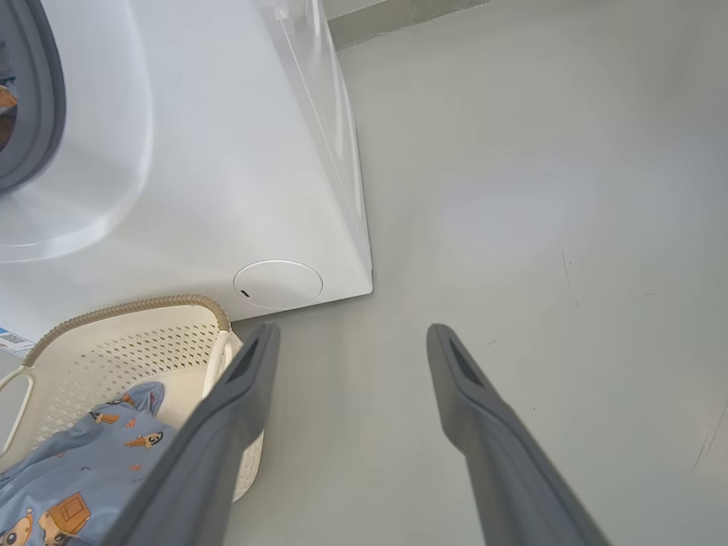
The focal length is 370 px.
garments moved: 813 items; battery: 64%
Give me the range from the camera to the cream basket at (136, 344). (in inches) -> 17.9 inches or so.
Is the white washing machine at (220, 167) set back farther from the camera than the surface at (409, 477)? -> no
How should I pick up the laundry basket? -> Grip it firmly by its rim or a handle and keep it level so the cloth stays inside.
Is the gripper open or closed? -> The gripper is open.
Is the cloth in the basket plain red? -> No, it's blue with a printed pattern.
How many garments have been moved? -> 813 items have been moved.
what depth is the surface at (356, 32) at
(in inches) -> The depth is 33.0 inches.
